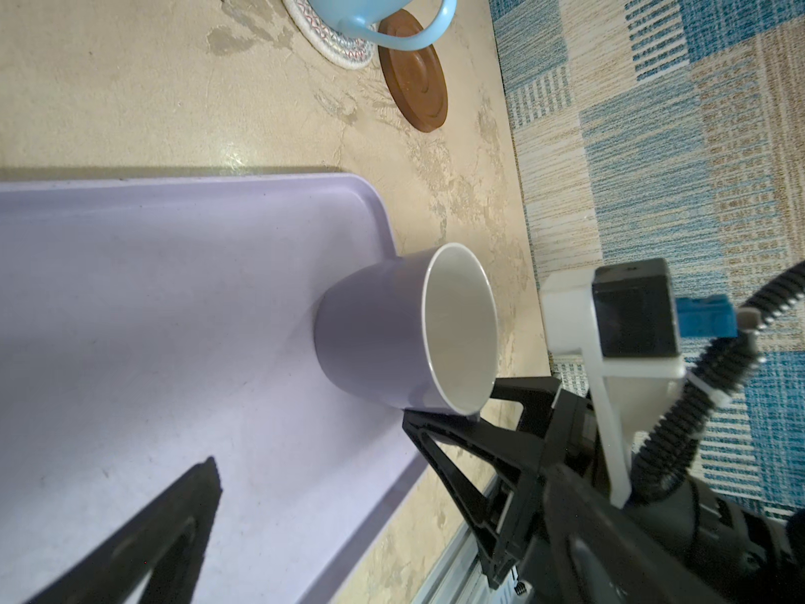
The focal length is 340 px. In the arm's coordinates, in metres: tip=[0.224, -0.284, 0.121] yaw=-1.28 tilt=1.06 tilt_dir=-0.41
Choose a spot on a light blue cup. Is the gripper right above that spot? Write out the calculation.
Light blue cup: at (351, 23)
Spot straight below the gripper: (208, 449)
Offset right in the picture ≈ 0.051 m
Offset up in the picture ≈ 0.261 m
Picture right, in the arm's axes = (cos(yaw), sin(yaw)) = (cos(-1.28), sin(-1.28)) = (0.287, -0.958)
Picture up, in the arm's axes = (-sin(yaw), cos(yaw)) = (0.958, 0.287)
Move = offset right × picture right + offset up × picture up = 0.051 × (0.287, -0.958) + 0.261 × (0.958, 0.287) = (0.265, 0.026) m
Target = tip + move = (0.224, -0.284) + (0.265, 0.026) = (0.489, -0.258) m
Distance to move = √(0.265² + 0.026²) = 0.266 m
Lined up (within 0.02 m)? 0.266 ≥ 0.02, so no
